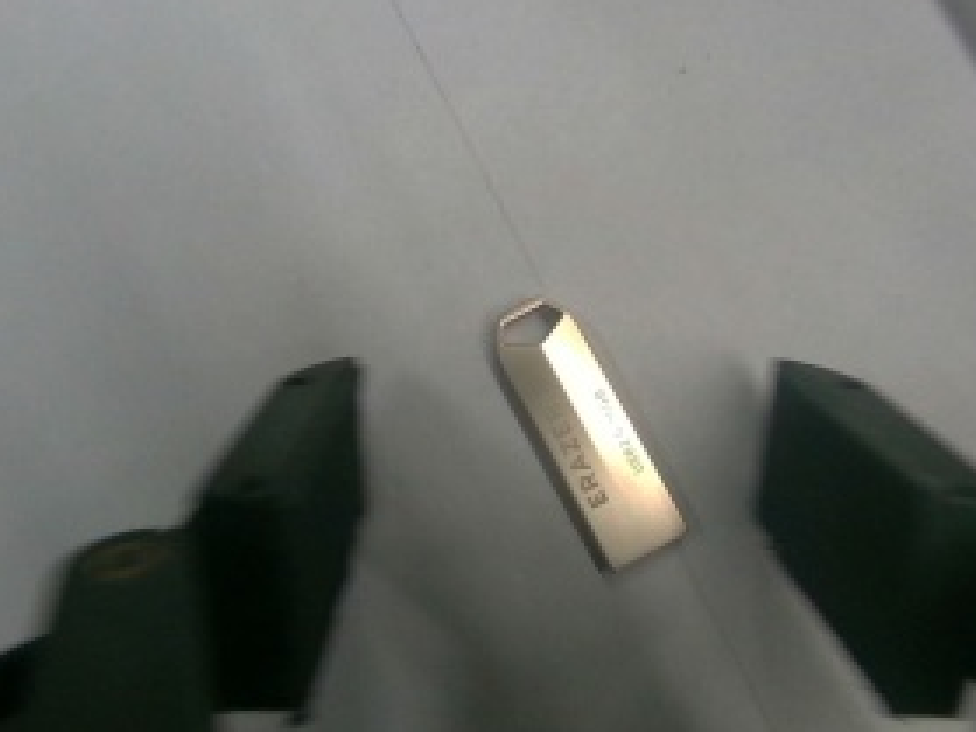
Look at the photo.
The width across the little metal stick works out to 1.2 centimeters.
The actual length of the little metal stick is close to 3.9 centimeters.
The little metal stick sits 10.7 centimeters from the camera.
